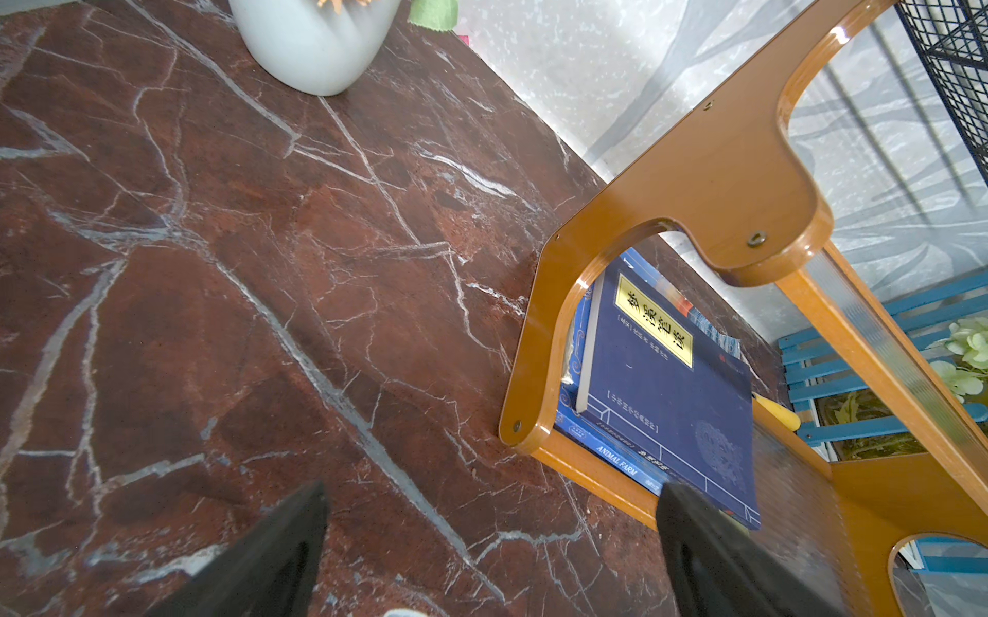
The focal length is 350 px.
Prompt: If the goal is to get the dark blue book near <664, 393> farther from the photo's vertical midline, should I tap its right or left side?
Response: left

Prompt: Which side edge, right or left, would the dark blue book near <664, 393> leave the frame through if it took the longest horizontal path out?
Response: left

